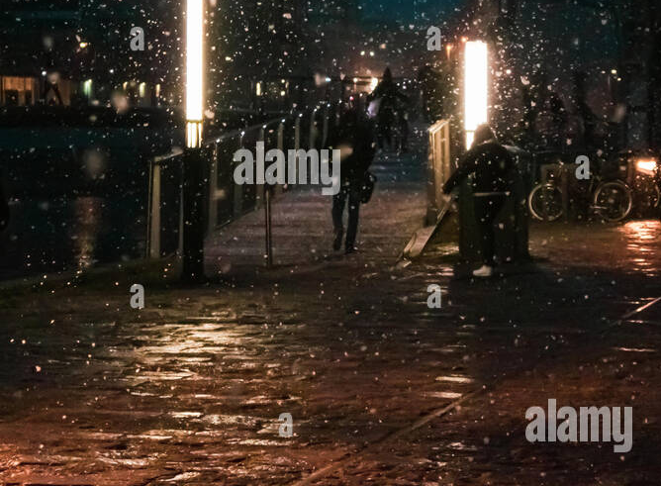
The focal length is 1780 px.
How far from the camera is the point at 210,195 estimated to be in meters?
23.4

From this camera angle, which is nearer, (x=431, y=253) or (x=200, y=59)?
(x=200, y=59)

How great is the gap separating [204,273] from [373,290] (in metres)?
2.11

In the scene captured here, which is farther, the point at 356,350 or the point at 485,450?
the point at 356,350

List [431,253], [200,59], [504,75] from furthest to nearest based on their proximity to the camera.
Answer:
[504,75] > [431,253] > [200,59]

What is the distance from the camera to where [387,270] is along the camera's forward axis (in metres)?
19.2

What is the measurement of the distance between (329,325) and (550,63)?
5234 centimetres

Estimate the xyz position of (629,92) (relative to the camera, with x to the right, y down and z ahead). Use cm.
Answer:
(690, -347, 4110)

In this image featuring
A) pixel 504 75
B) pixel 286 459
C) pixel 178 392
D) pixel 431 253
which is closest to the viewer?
pixel 286 459

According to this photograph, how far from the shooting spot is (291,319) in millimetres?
14946

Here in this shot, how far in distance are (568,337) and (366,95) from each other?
74.1 feet

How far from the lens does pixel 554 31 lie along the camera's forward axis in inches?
2590

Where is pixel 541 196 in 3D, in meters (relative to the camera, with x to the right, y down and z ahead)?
(3.28, -0.72, 27.67)

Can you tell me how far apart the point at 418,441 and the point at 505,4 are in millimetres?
52378

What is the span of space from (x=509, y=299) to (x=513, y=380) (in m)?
5.23

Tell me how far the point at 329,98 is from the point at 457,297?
2444 inches

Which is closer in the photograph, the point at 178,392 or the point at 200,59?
the point at 178,392

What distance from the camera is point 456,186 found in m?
19.4

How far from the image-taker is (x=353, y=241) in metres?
20.8

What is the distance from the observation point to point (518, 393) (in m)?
11.1

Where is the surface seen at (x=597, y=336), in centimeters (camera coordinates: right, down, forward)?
(209, 73, 1402)

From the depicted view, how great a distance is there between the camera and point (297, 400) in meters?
10.7

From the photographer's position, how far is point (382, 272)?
19.0m
